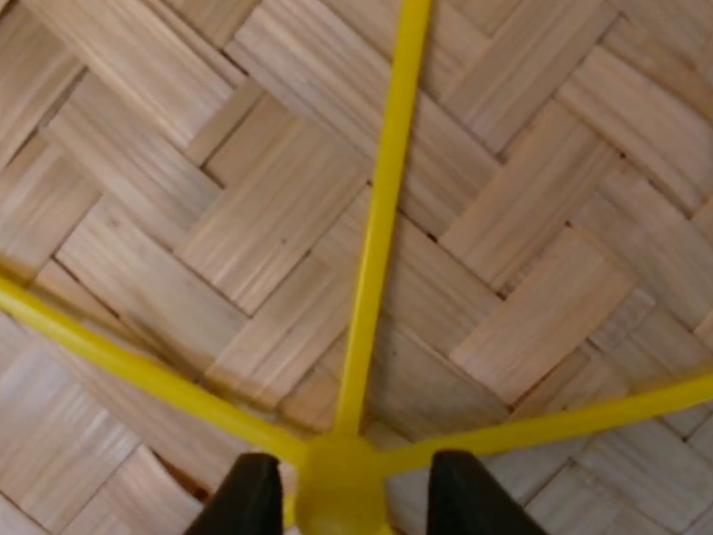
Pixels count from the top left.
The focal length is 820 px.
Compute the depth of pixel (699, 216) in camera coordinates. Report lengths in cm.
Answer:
roughly 12.8 centimeters
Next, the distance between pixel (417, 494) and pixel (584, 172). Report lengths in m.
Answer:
roughly 0.060 meters
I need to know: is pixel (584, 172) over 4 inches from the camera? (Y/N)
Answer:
Y
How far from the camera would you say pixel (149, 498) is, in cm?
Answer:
roughly 13.8 centimeters
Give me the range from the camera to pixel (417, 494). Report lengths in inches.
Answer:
roughly 5.5 inches
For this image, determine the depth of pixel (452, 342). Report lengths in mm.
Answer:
roughly 130 millimeters
